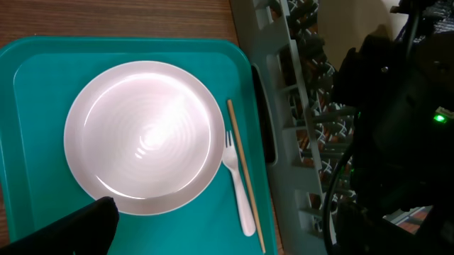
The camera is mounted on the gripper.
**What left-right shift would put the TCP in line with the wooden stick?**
Roughly 0.1 in right.

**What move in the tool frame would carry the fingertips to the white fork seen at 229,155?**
The gripper should go 0.1 in right, 4.3 in down and 8.2 in forward.

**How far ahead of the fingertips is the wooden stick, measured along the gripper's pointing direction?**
Looks like 9.8 in.

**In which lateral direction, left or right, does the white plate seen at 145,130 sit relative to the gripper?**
Should be left.

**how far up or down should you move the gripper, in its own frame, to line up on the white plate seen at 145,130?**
The gripper should go 2.3 in down.

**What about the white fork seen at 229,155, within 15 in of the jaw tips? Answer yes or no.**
yes

